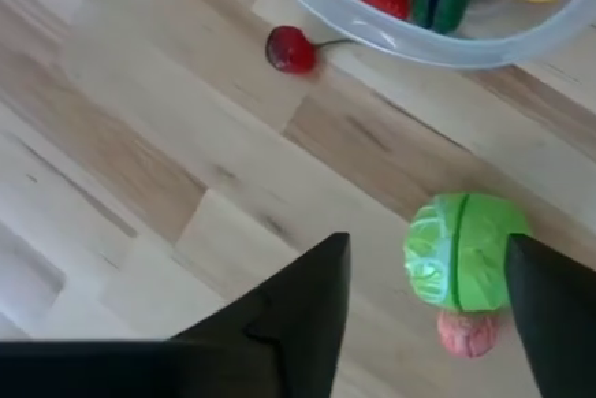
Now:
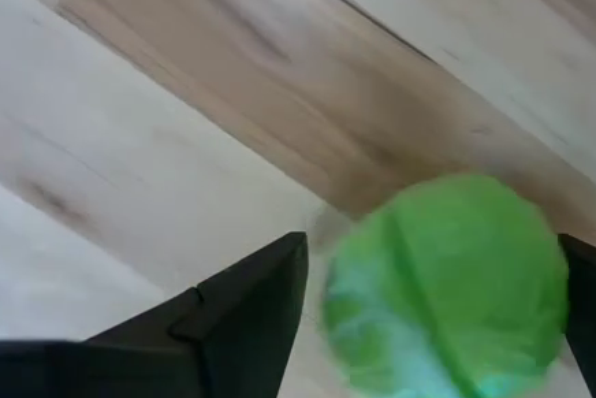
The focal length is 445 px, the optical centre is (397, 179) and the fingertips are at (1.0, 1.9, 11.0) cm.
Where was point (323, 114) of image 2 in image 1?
[410, 178]
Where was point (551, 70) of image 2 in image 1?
[531, 150]
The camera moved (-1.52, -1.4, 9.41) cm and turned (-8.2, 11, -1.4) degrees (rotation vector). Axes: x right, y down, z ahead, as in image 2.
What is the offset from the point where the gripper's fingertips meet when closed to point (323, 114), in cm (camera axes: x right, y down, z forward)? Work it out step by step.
Same point in image 1: (410, 178)
Lens distortion: small
Without the rotation = (410, 178) rotated by (8.2, -11, 1.4) degrees = (324, 112)
Shift in y = 112 − 114 = -2 px, too small to triangulate
Estimated depth ≈ 10.7 cm
Right of the camera = (x − centre x) × depth / focal length = (323 − 397) × 10.7 / 445 = -1.8 cm
Down from the camera = (y − centre y) × depth / focal length = (114 − 179) × 10.7 / 445 = -1.6 cm
From the fingertips = (right, down, depth) − fingertips = (-1.8, -1.6, 10.7) − (1.0, 1.9, 11.0) = (-2.8, -3.5, -0.3) cm
Between the fingers? no
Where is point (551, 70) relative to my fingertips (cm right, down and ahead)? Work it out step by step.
Same point in image 1: (531, 150)
Lens distortion: small
Without the rotation = (531, 150) rotated by (8.2, -11, 1.4) degrees = (445, 89)
Shift in x = 445 − 551 = -106 px
Pixels from centre = 445 − 397 = 48 px
Depth = (focal length × move right − pixels from centre × move ahead) / shift = (445 × (-1.52) − 48 × 9.41) / (-106) = (-676.4 − 451.68) / (-106) = -1128.08 / (-106) = 10.6 cm
Right of the camera = (x − centre x) × depth / focal length = (551 − 397) × 10.6 / 445 = 3.7 cm
Down from the camera = (y − centre y) × depth / focal length = (70 − 179) × 10.6 / 445 = -2.6 cm
From the fingertips = (right, down, depth) − fingertips = (3.7, -2.6, 10.6) − (1.0, 1.9, 11.0) = (2.7, -4.5, -0.4) cm
Between the fingers? no
